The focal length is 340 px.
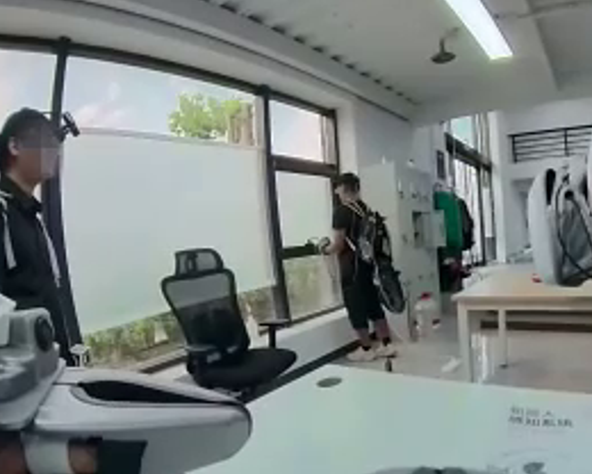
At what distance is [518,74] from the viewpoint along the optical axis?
3098 millimetres

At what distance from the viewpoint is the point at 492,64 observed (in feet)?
9.869

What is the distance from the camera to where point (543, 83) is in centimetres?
304.6

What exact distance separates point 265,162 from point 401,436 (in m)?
2.917

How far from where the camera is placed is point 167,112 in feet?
8.895

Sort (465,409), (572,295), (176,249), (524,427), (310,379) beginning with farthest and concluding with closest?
(176,249)
(572,295)
(310,379)
(465,409)
(524,427)

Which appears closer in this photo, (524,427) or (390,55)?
(524,427)

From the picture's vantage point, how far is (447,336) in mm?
3001

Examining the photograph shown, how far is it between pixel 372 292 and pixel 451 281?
73.49 inches

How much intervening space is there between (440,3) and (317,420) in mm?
2855

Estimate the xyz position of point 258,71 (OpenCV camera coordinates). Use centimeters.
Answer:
(-36.7, -135.4, 294.7)

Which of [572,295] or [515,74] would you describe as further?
[515,74]

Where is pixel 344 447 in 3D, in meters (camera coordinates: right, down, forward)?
(0.053, 0.308, 0.453)

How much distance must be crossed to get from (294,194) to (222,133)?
856 mm

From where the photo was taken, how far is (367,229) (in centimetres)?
284.1

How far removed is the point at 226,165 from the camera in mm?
3001

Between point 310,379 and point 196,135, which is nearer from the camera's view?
point 310,379

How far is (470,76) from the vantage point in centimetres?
334.9

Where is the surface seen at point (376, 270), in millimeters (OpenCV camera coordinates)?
(651, 266, 2804)

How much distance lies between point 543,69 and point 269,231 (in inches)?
119.76

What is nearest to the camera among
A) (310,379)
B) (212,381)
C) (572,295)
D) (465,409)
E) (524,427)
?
(524,427)

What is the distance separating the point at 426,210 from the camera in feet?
12.058

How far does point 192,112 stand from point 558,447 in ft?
10.044
